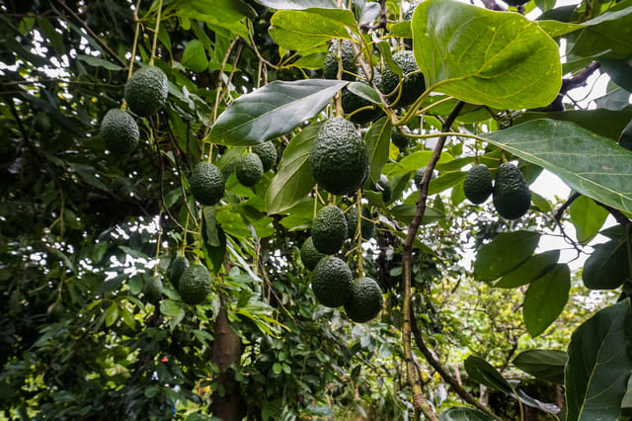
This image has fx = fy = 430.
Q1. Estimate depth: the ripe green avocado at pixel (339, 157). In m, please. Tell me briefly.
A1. The depth of the ripe green avocado at pixel (339, 157) is 0.559m.

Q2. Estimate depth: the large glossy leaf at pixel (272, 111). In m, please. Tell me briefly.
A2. The depth of the large glossy leaf at pixel (272, 111) is 0.554m.

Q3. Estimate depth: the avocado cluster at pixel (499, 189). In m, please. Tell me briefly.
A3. The depth of the avocado cluster at pixel (499, 189) is 0.830m.

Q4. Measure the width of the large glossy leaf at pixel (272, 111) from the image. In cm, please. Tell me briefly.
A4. The large glossy leaf at pixel (272, 111) is roughly 6.5cm across.

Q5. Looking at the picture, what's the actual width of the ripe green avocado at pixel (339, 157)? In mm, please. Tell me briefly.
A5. Edge to edge, the ripe green avocado at pixel (339, 157) spans 76mm.

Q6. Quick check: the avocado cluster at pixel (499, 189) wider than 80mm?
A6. yes

